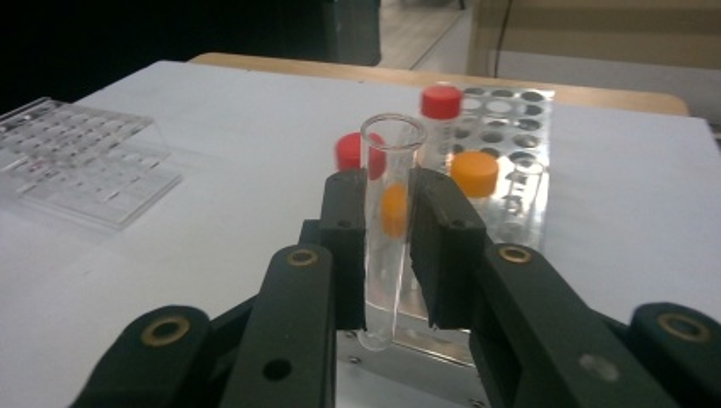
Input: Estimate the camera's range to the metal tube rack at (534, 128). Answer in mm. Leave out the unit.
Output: 269
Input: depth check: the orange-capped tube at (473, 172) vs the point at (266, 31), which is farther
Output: point at (266, 31)
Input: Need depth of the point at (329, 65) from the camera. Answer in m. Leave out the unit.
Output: 0.636
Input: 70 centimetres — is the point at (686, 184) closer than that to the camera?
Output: Yes
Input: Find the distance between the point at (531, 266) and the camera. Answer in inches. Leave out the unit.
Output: 2.8
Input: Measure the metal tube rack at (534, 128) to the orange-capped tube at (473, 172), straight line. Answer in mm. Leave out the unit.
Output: 151
